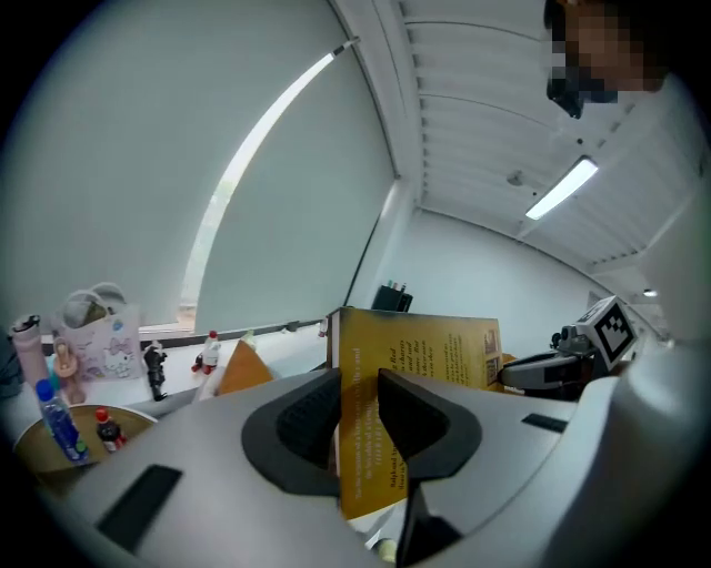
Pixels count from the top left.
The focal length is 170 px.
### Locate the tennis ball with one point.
Not in frame.

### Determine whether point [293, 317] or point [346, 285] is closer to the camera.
Point [293, 317].

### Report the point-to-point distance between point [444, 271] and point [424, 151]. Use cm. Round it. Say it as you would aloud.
One hundred ninety centimetres.

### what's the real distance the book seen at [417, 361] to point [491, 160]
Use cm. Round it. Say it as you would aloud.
Two hundred fifty-five centimetres.

